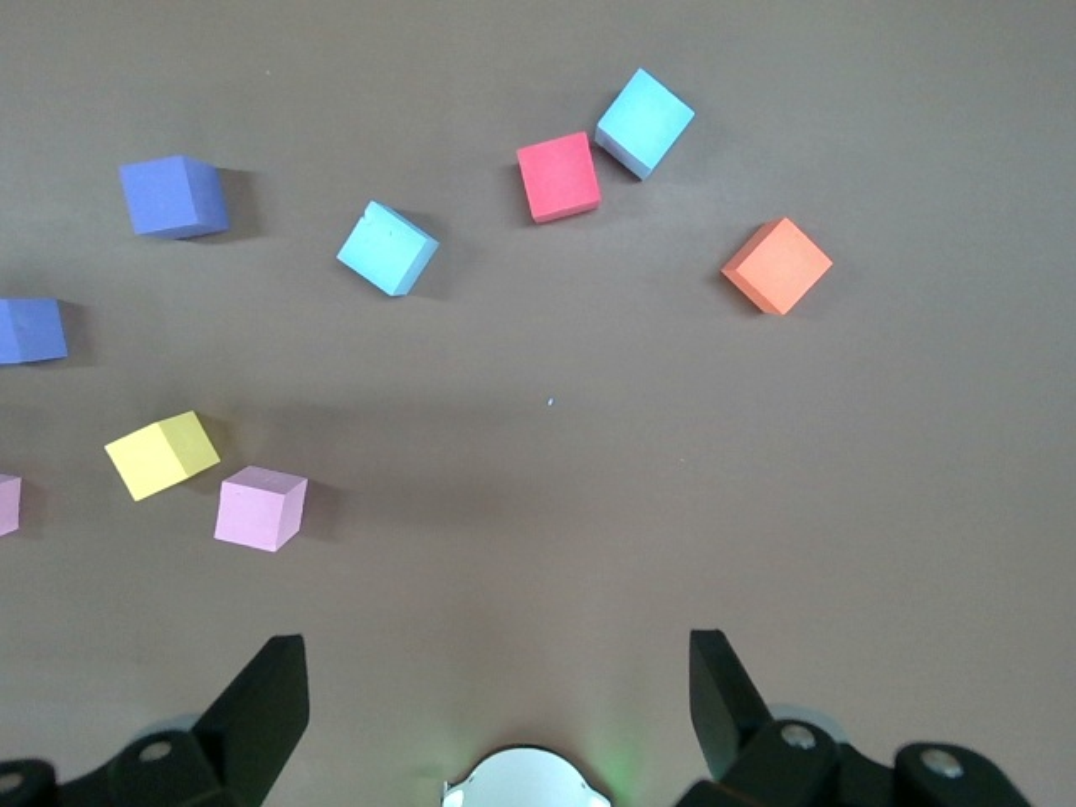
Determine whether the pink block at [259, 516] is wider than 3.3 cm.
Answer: Yes
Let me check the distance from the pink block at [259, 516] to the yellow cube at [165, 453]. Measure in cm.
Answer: 10.6 cm
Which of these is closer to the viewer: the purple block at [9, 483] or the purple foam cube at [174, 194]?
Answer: The purple foam cube
